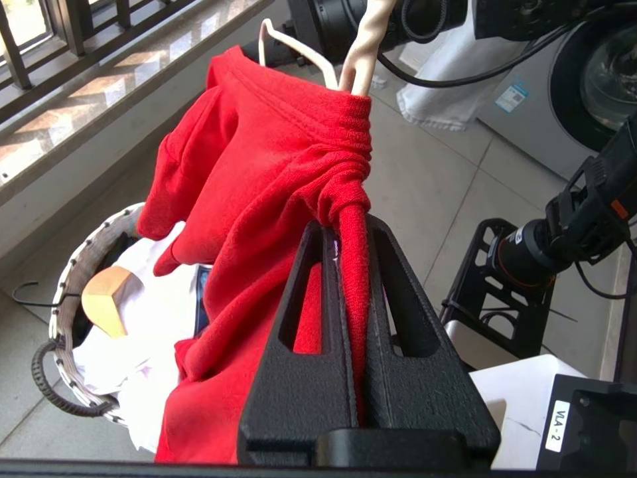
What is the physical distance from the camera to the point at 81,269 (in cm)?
70.9

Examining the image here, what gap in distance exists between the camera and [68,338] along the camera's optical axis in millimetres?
656

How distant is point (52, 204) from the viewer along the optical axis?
94.1 centimetres

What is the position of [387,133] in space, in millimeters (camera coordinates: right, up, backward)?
(243, 372, -1530)

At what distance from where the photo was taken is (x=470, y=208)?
4.818 ft

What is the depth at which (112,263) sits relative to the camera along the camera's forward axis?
74.1cm

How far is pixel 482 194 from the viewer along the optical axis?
151.7 centimetres

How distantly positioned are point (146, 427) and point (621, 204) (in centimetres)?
66.7

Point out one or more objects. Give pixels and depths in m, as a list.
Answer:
- basket (81, 392): 0.610 m

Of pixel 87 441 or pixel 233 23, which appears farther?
pixel 233 23

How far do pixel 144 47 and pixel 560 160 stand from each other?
1.43 meters

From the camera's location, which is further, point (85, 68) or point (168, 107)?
point (168, 107)

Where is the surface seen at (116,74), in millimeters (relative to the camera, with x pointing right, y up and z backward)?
(-470, 382, -990)

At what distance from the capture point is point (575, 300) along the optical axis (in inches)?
56.96

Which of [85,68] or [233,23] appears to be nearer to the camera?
[85,68]

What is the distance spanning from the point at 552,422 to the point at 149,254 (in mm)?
618

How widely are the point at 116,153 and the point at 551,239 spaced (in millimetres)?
968

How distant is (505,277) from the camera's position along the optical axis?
26.63 inches
